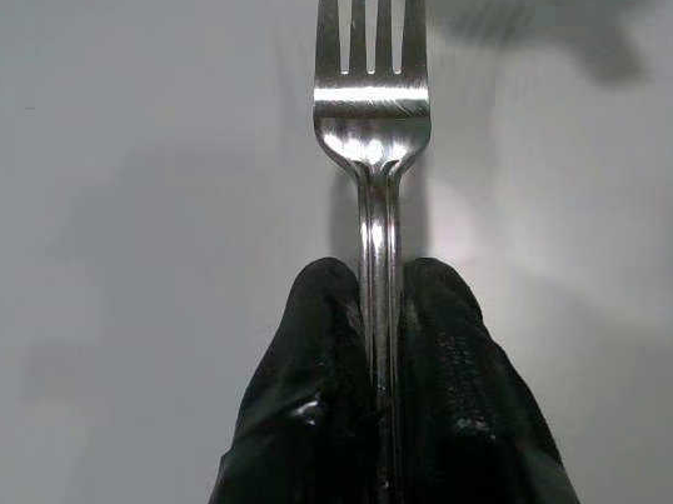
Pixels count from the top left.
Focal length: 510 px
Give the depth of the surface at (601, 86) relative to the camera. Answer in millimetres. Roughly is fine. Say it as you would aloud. One hundred forty-one millimetres.
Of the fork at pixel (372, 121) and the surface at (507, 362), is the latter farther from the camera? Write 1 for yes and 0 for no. 0
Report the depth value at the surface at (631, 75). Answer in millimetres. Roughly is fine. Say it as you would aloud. One hundred forty-two millimetres.
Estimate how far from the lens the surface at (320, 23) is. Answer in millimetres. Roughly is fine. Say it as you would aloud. One hundred fourteen millimetres.
